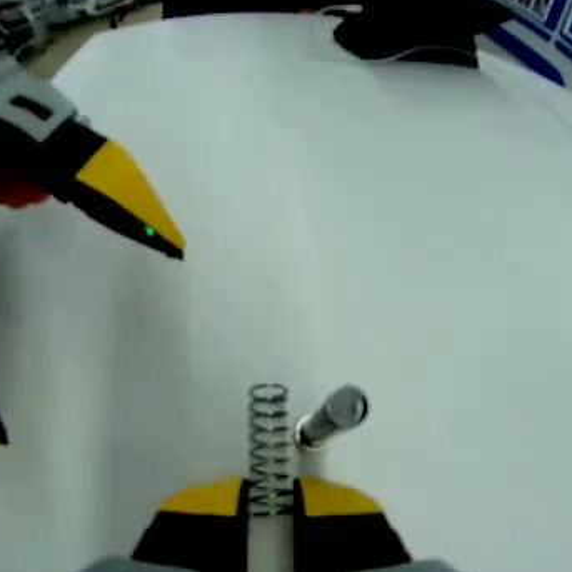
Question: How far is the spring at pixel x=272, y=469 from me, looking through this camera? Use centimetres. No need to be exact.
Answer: I'd say 13 centimetres.

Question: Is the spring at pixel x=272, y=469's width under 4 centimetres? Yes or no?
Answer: yes

